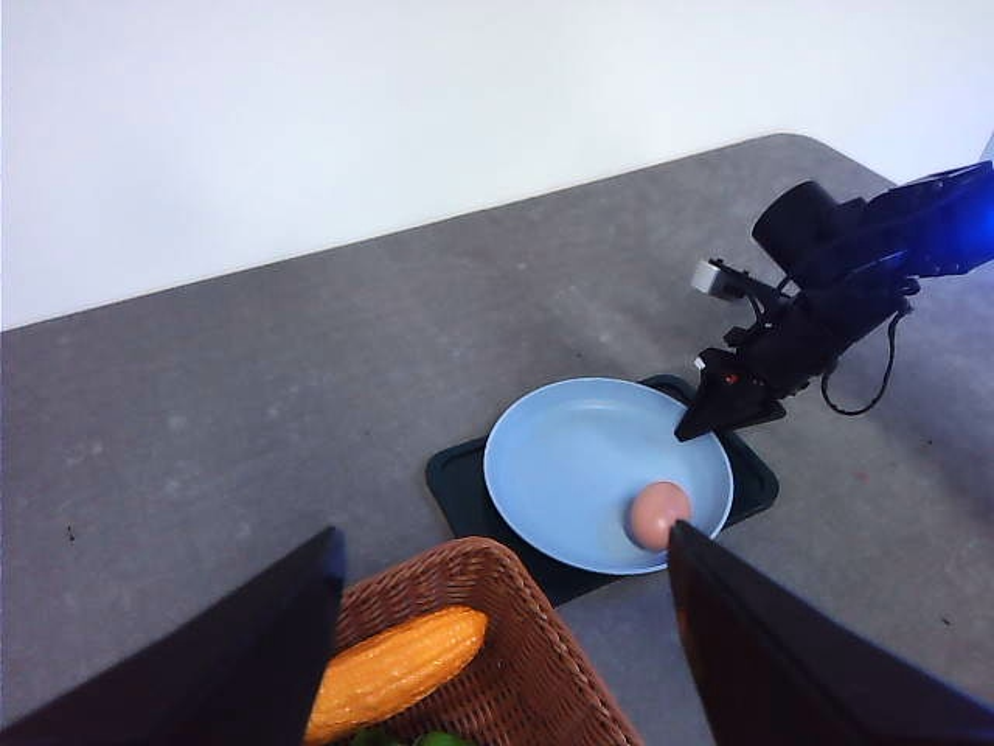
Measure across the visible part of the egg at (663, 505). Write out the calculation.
Real size ≈ 5.6 cm
Endpoints: (637, 540), (678, 487)
Apparent size = √((678 − 637)² + (540 − 487)²) = 67 px
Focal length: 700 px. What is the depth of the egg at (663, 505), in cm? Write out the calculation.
Distance from the camera = focal length × real size ÷ apparent size = 700 × 5.6 ÷ 67 = 58.5 cm
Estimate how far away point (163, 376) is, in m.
0.686
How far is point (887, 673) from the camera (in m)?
0.078
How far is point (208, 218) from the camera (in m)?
0.760
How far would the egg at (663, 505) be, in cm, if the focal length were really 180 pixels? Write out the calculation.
Distance from the camera = focal length × real size ÷ apparent size = 180 × 5.6 ÷ 67 = 15.0 cm
